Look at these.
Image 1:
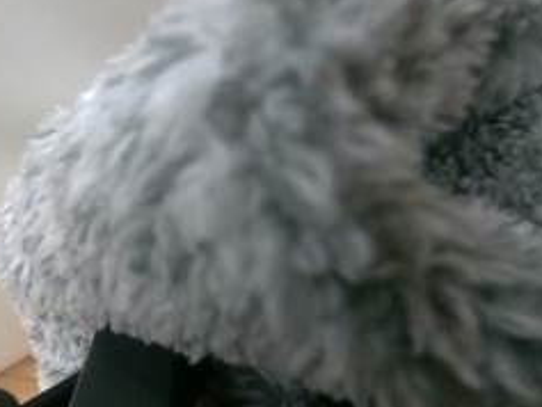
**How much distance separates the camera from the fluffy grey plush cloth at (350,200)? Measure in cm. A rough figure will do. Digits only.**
6

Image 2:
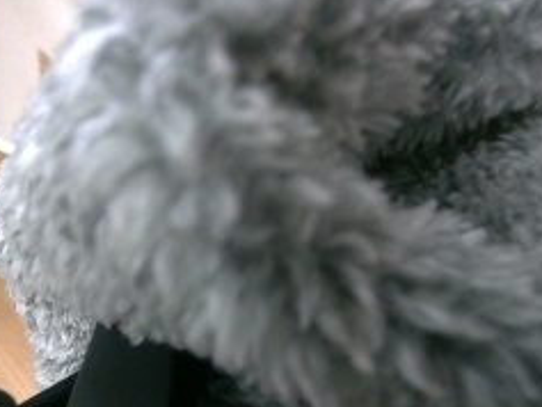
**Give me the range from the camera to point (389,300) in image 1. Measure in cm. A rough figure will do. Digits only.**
6

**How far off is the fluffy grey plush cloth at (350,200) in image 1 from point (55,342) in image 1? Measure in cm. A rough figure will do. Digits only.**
6

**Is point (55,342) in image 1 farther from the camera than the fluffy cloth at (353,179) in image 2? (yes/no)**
yes

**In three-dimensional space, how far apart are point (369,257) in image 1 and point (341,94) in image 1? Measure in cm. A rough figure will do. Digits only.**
2

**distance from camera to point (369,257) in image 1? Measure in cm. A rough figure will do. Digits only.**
6

